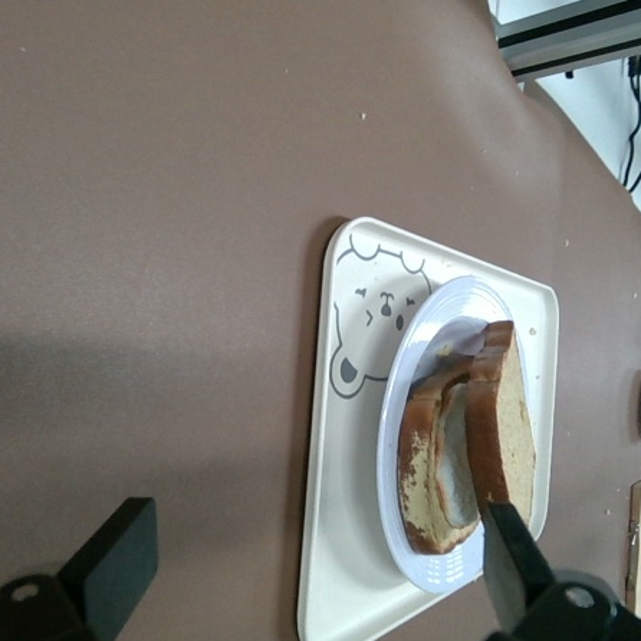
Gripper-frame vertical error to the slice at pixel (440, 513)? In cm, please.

It's 7.1 cm down.

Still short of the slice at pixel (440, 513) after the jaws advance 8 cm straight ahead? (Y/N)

Y

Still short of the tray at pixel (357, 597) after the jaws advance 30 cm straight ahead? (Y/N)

N

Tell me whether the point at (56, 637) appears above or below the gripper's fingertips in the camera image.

In the camera image, the point at (56, 637) is below the gripper's fingertips.

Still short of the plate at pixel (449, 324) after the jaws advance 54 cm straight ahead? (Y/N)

N

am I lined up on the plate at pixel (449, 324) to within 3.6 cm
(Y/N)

N

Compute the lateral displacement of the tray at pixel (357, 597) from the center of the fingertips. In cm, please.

Just about 1.0 cm to the right.

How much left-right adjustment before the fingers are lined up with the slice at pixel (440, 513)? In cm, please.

Estimate: 6.1 cm to the right.

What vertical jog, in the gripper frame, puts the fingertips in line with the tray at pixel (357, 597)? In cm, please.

The gripper should go 13.4 cm down.

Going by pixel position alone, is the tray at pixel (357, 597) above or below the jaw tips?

The tray at pixel (357, 597) appears below the jaw tips in the 2D image.

